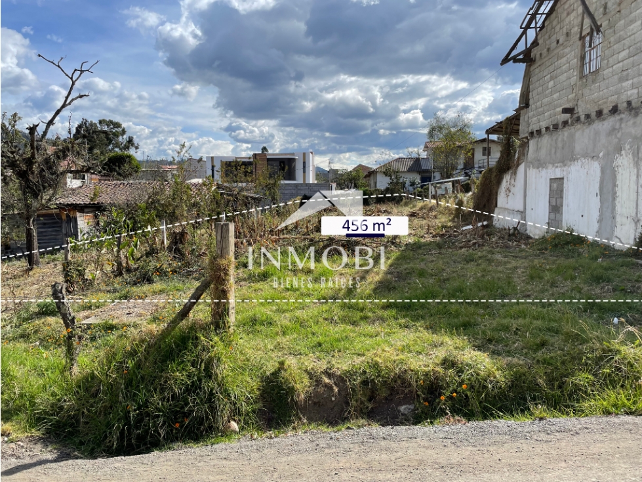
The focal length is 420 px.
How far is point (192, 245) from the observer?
29.5 feet

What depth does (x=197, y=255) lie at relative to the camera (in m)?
8.88

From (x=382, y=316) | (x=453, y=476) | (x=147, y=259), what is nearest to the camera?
(x=453, y=476)

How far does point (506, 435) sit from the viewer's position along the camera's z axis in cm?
341

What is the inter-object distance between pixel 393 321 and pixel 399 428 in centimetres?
189

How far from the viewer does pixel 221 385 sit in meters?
3.82

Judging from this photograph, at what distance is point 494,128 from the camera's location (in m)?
15.7

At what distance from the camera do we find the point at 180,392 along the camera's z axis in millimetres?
3729

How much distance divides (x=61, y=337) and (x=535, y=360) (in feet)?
17.8

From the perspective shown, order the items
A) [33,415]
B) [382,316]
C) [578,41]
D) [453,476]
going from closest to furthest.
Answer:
1. [453,476]
2. [33,415]
3. [382,316]
4. [578,41]

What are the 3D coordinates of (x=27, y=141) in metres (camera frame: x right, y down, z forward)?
(-7.32, -2.48, 10.43)

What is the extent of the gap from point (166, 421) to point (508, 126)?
14456mm

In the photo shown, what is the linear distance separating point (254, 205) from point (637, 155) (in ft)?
29.3

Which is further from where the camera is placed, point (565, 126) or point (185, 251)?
point (565, 126)

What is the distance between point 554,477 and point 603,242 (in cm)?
802

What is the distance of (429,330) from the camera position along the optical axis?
505 centimetres

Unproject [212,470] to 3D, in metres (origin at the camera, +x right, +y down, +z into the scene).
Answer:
(-0.81, 1.72, 3.14)

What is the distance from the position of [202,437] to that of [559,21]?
13124 millimetres

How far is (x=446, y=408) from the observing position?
3865 millimetres

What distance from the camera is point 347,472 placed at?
10.1 ft

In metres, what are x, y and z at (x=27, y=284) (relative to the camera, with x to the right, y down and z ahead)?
(-6.02, 0.89, 8.55)

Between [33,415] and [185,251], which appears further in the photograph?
[185,251]

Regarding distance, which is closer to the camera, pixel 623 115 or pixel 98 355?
pixel 98 355
